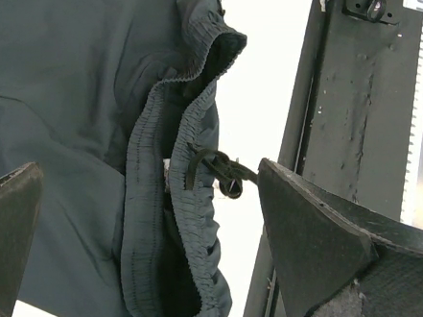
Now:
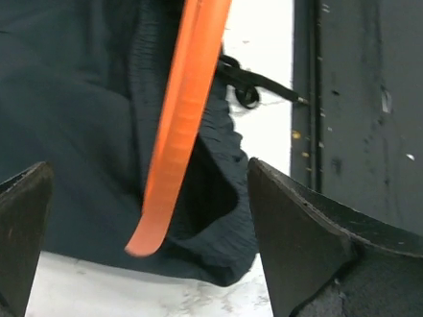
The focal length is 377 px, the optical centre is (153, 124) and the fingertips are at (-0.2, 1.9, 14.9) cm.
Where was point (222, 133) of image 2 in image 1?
[201, 224]
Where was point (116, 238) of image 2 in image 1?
[90, 303]
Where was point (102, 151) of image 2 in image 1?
[90, 220]
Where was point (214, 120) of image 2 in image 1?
[196, 210]
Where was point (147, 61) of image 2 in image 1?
[146, 140]
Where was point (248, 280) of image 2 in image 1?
out of view
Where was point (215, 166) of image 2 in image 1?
[187, 267]
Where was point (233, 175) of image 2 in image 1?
[202, 275]
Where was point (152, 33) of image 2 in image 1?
[156, 113]
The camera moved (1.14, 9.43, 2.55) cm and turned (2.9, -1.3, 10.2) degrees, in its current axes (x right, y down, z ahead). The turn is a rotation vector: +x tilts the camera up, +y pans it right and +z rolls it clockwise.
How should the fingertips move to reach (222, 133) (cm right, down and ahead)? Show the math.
In image 1: (201, 224)
Lens distortion: small
Without the rotation = (201, 224) rotated by (-2.9, 1.3, -10.2) degrees = (229, 234)
Shift in y = 234 - 133 = 101 px
Pixels from centre = 234 - 124 = 110 px
Depth = (focal length * move down - pixels from centre * move ahead) / shift = (377 * 9.43 - 110 * 2.55) / 101 = (3555.11 - 280.5) / 101 = 3274.61 / 101 = 32.4 cm
Right of the camera = (x - centre x) * depth / focal length = (222 - 153) * 32.4 / 377 = 5.9 cm
Down from the camera = (y - centre y) * depth / focal length = (133 - 124) * 32.4 / 377 = 0.8 cm
Offset = (right, down, depth) - fingertips = (5.9, 0.8, 32.4) - (-0.2, 1.9, 14.9) = (6.1, -1.1, 17.5) cm
Would closing now pinch that exact spot? no
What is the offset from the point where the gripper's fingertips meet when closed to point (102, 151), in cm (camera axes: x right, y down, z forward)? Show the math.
In image 1: (90, 220)
Lens distortion: small
Without the rotation = (90, 220) rotated by (-2.9, 1.3, -10.2) degrees = (118, 249)
Shift in y = 249 - 151 = 98 px
Pixels from centre = 249 - 124 = 125 px
Depth = (focal length * move down - pixels from centre * move ahead) / shift = (377 * 9.43 - 125 * 2.55) / 98 = (3555.11 - 318.75) / 98 = 3236.36 / 98 = 33.0 cm
Right of the camera = (x - centre x) * depth / focal length = (102 - 153) * 33.0 / 377 = -4.5 cm
Down from the camera = (y - centre y) * depth / focal length = (151 - 124) * 33.0 / 377 = 2.4 cm
Offset = (right, down, depth) - fingertips = (-4.5, 2.4, 33.0) - (-0.2, 1.9, 14.9) = (-4.3, 0.5, 18.1) cm
Would closing now pinch that exact spot? no
